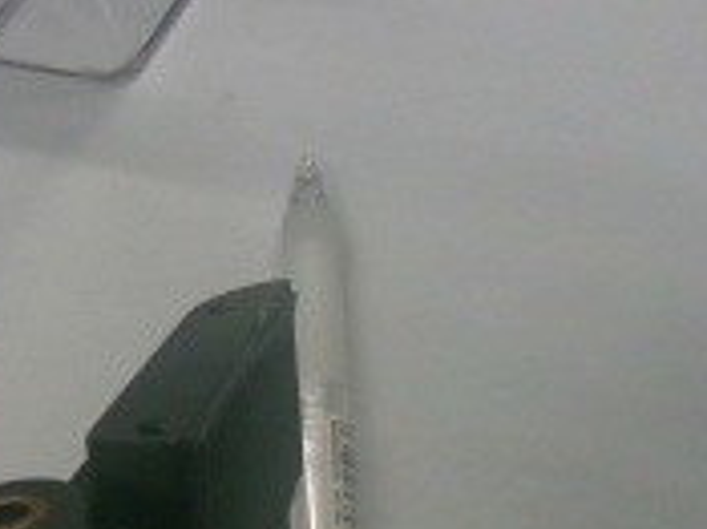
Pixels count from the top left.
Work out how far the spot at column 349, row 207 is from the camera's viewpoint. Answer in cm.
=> 18.4 centimeters
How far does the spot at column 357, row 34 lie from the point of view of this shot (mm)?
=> 215 millimeters
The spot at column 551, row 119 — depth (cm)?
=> 18.9 centimeters
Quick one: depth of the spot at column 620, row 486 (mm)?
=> 139 millimeters
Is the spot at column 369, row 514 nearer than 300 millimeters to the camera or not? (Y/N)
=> Y
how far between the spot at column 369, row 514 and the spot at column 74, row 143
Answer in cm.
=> 11.3 centimeters
